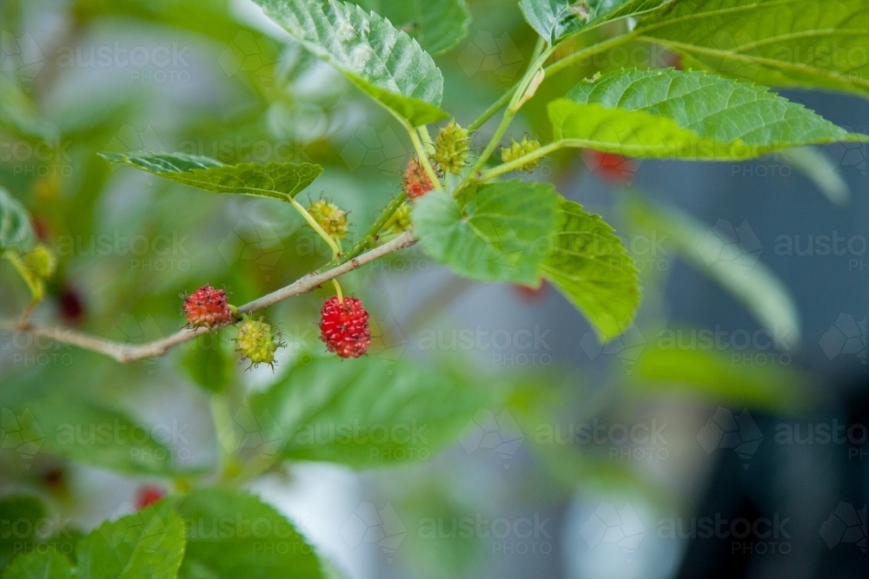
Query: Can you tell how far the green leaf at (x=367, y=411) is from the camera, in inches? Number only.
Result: 14.3
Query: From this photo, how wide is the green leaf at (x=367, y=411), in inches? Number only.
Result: 1.4
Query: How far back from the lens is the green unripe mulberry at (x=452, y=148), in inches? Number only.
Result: 9.9
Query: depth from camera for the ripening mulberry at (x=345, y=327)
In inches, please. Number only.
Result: 10.2
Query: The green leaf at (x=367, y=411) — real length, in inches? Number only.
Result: 3.4
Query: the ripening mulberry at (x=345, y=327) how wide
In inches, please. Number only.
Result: 0.5
